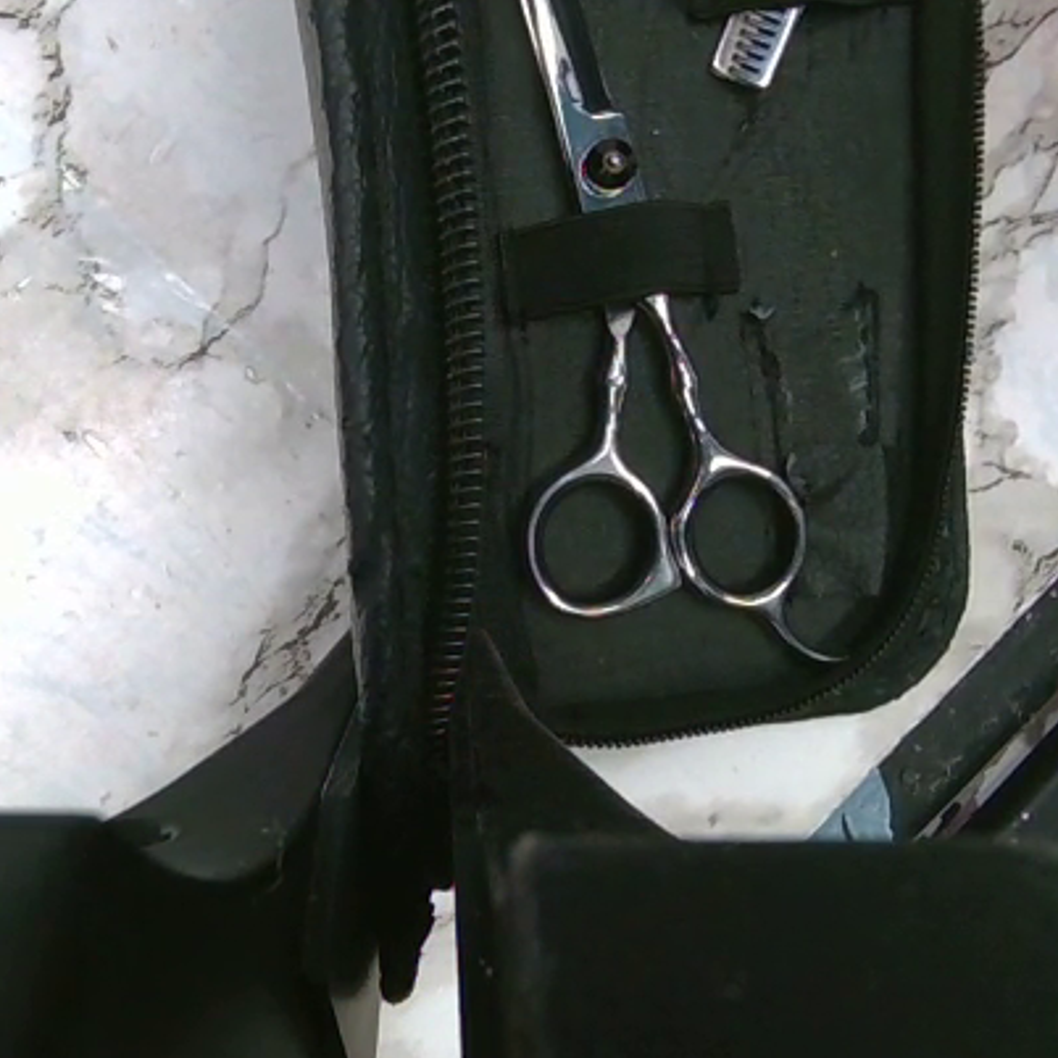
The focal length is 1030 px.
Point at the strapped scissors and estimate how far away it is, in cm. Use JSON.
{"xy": [675, 554], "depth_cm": 18.9}
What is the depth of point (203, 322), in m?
0.178
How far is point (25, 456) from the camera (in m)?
0.176
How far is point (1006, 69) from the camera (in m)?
0.193
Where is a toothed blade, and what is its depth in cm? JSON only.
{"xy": [764, 46], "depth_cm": 18.3}
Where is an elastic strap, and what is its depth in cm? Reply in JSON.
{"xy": [614, 264], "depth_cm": 18.1}
